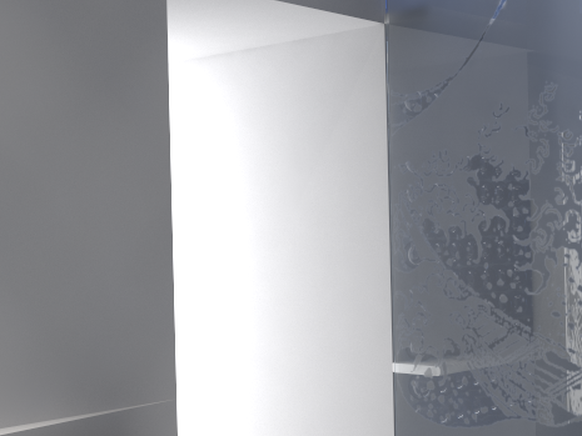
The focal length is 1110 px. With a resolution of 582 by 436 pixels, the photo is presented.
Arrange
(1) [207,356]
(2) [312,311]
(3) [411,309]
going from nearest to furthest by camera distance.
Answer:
1. (3) [411,309]
2. (2) [312,311]
3. (1) [207,356]

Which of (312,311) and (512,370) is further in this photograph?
(312,311)

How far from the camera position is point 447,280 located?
3.46 meters

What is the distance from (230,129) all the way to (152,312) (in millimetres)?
1385

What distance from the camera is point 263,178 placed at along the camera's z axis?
398 centimetres

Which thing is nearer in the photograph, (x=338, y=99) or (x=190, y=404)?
(x=338, y=99)

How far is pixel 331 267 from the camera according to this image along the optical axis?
378cm

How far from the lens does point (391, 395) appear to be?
3626 mm

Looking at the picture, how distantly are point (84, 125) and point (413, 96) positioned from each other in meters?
1.24

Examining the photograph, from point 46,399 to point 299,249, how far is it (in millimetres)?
1466

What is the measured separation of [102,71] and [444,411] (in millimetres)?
1534

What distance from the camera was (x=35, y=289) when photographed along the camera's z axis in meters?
2.56

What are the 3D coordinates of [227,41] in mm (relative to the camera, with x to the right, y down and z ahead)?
(-223, -613, 3865)

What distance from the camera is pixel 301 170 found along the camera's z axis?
3.87 m

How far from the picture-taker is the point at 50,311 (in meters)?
2.59

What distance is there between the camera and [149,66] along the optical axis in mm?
2854

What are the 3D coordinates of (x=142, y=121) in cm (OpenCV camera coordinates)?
(-38, -25, 283)

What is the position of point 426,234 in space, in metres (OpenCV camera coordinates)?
(0.42, 0.05, 3.51)

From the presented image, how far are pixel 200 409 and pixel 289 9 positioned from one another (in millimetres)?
1638

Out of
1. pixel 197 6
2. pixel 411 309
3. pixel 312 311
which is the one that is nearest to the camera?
pixel 197 6

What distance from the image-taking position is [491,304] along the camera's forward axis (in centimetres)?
336

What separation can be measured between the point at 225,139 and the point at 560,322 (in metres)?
1.47

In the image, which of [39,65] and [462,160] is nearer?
[39,65]
